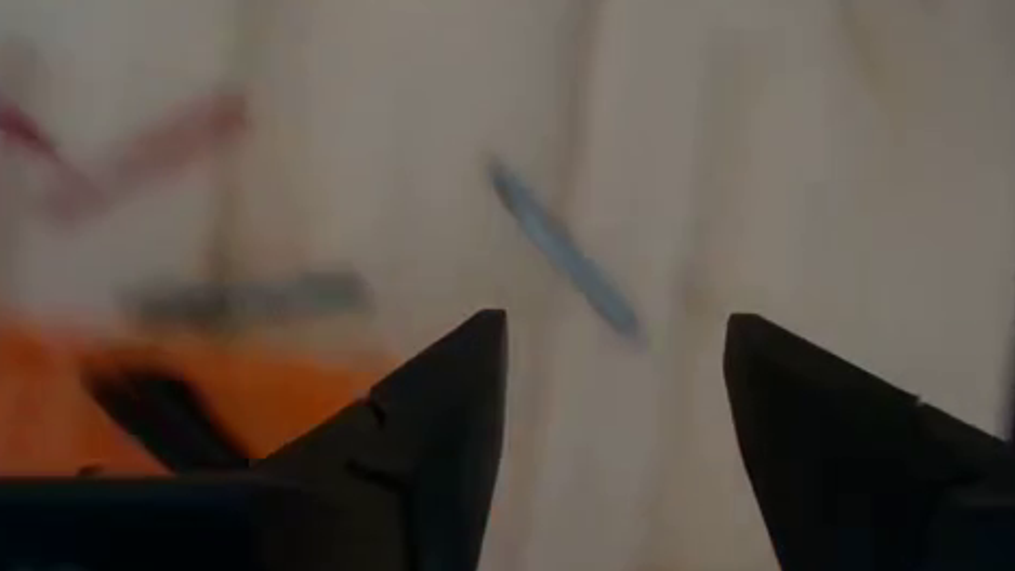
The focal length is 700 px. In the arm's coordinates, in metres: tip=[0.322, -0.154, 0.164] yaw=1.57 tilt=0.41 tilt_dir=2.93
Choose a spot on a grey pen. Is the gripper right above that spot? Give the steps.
Grey pen: pixel (565, 247)
Going straight down, the gripper lands at: (552, 302)
Offset right in the image ≈ 0.005 m
Offset up in the image ≈ 0.022 m
Image right, in the arm's axes = (cos(yaw), sin(yaw)) = (cos(1.57), sin(1.57)) = (0.001, 1.000)
Image up, in the arm's axes = (-sin(yaw), cos(yaw)) = (-1.000, 0.001)
Move = offset right × image right + offset up × image up = 0.005 × (0.001, 1.000) + 0.022 × (-1.000, 0.001) = (-0.022, 0.005) m
Target = tip + move = (0.322, -0.154) + (-0.022, 0.005) = (0.300, -0.149) m
Distance to move = √((-0.022)² + 0.005²) = 0.023 m
Lined up (within 0.02 m)? 0.023 ≥ 0.02, so no
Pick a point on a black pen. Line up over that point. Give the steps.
Black pen: pixel (161, 416)
Going straight down, the gripper lands at: (552, 302)
Offset right in the image ≈ -0.151 m
Offset up in the image ≈ -0.042 m
Image right, in the arm's axes = (cos(yaw), sin(yaw)) = (cos(1.57), sin(1.57)) = (0.001, 1.000)
Image up, in the arm's axes = (-sin(yaw), cos(yaw)) = (-1.000, 0.001)
Move = offset right × image right + offset up × image up = -0.151 × (0.001, 1.000) + (-0.042) × (-1.000, 0.001) = (0.042, -0.151) m
Target = tip + move = (0.322, -0.154) + (0.042, -0.151) = (0.364, -0.305) m
Distance to move = √(0.042² + (-0.151)²) = 0.157 m
Lined up already (within 0.02 m)? 0.157 ≥ 0.02, so no
